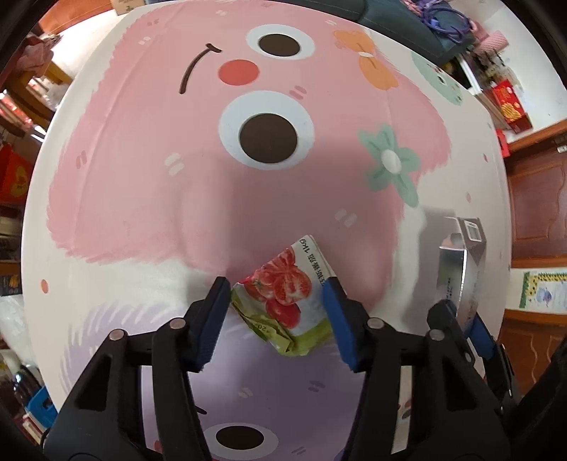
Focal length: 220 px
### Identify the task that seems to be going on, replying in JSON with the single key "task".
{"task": "picking up a small packet with a gripper"}

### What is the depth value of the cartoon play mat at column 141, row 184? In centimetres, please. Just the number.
13.5

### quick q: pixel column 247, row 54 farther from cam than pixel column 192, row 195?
Yes

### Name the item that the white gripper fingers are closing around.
A small packet, but the fingers are black.

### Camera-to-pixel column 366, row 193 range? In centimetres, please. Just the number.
16.4

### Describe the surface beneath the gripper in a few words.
A rounded pastel surface with cartoon faces.

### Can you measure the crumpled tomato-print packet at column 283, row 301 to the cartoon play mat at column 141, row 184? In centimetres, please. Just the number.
12.6

